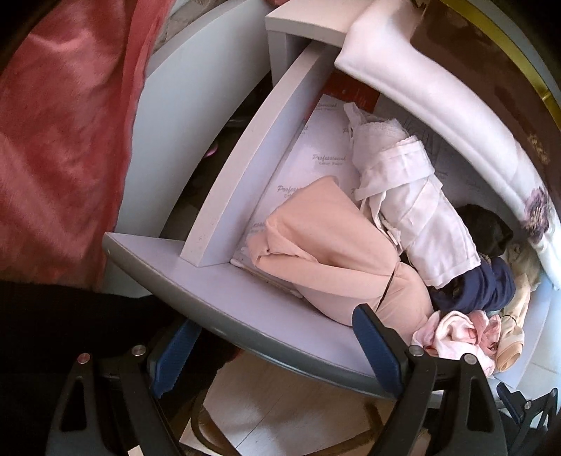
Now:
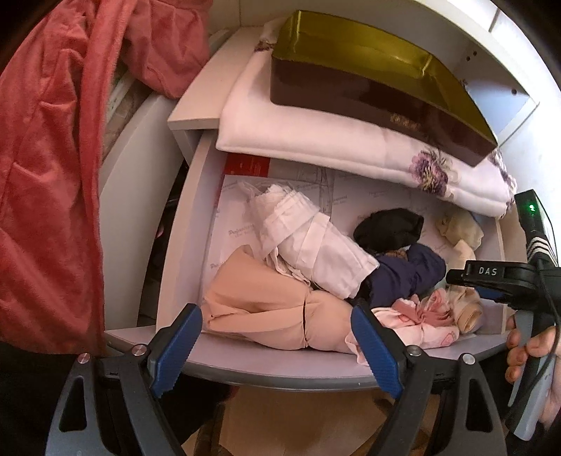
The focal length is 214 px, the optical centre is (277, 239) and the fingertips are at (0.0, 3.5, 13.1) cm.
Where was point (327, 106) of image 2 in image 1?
[472, 83]
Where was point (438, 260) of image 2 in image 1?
[512, 285]
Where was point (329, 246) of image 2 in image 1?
[441, 218]
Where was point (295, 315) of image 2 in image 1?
[377, 286]
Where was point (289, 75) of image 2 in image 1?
[437, 29]
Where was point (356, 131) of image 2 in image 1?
[496, 129]
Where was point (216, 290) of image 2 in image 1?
[285, 218]
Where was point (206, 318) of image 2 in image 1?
[257, 251]
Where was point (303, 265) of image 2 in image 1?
[408, 226]
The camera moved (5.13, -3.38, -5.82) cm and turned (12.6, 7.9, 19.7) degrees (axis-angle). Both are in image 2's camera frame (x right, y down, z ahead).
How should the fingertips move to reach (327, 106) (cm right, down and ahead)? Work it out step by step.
Match in image 1: (472, 83)
Lens distortion: too large to triangulate
Depth: about 19.0 cm
Right of the camera: about 5.3 cm
Down from the camera: about -14.0 cm
From the fingertips = (right, down, depth) - fingertips = (5.3, -14.0, 19.0) - (0.0, 3.5, 13.1) = (5.3, -17.5, 5.9) cm
If I closed now, would that point be between the fingertips? no
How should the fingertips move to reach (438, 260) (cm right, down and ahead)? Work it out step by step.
Match in image 1: (512, 285)
Lens distortion: too large to triangulate
Depth: about 21.3 cm
Right of the camera: about 20.5 cm
Down from the camera: about 2.7 cm
From the fingertips = (right, down, depth) - fingertips = (20.5, 2.7, 21.3) - (0.0, 3.5, 13.1) = (20.5, -0.8, 8.2) cm
If I closed now, would that point be between the fingertips? no
